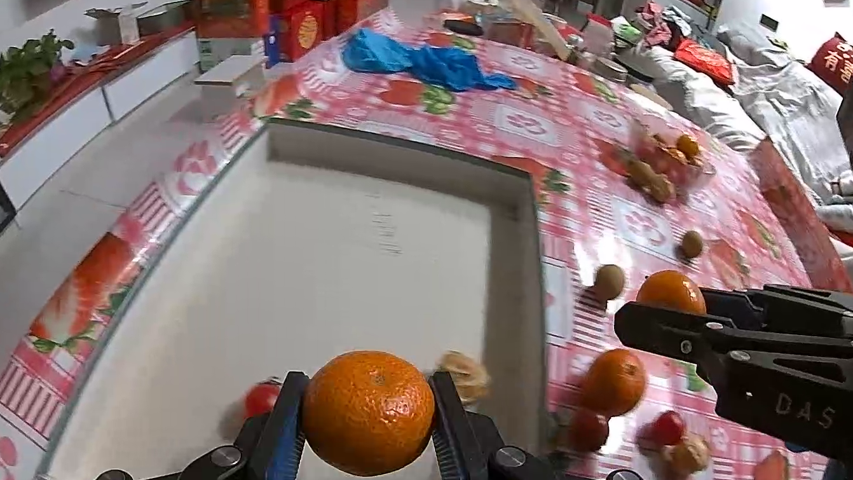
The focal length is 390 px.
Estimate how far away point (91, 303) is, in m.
0.193
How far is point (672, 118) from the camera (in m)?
0.506
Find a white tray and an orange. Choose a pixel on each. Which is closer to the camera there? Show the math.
White tray: pixel (331, 241), depth ~ 25.4 cm
Orange: pixel (366, 407), depth ~ 9.4 cm
Depths: 9.4 < 25.4
Closer to the camera: orange
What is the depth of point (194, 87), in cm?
154.0
